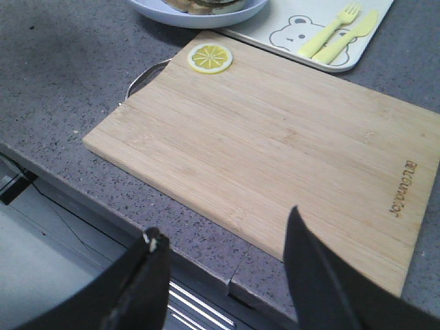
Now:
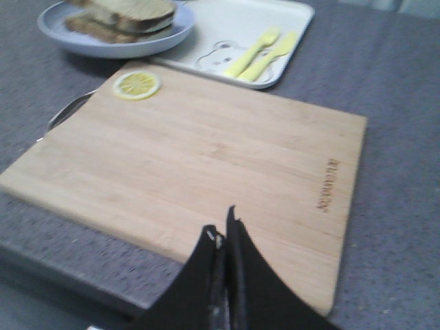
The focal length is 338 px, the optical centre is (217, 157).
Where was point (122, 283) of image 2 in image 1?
[194, 250]
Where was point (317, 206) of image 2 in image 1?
[390, 210]
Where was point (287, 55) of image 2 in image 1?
[366, 36]
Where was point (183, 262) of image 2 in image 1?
[250, 242]
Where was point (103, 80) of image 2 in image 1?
[177, 48]
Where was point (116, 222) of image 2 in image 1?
[189, 195]
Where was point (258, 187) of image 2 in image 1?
[328, 179]
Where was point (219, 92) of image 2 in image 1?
[294, 73]
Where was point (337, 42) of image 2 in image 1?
[424, 27]
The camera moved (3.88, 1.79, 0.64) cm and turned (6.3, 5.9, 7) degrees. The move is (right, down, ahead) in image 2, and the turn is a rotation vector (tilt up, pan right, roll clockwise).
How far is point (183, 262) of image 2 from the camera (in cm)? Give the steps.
In image 1: (250, 242)
Lens distortion: small
Corrected for the turn = (250, 242) rotated by (-6.3, -5.9, -7) degrees = (228, 279)
Shift in x = 228 - 183 = 45 px
Pixels from centre = 228 - 217 = 11 px
Depth = (focal length × move right - pixels from centre × move ahead) / shift = (338 × 3.88 - 11 × 0.64) / 45 = (1311.44 - 7.04) / 45 = 1304.4 / 45 = 29.0 cm
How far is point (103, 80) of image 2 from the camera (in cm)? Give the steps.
In image 1: (177, 48)
Lens distortion: small
Corrected for the turn = (177, 48) rotated by (-6.3, -5.9, -7) degrees = (132, 94)
Shift in x = 132 - 103 = 29 px
Pixels from centre = 132 - 217 = -85 px
Depth = (focal length × move right - pixels from centre × move ahead) / shift = (338 × 3.88 - (-85) × 0.64) / 29 = (1311.44 - (-54.4)) / 29 = 1365.84 / 29 = 47.1 cm
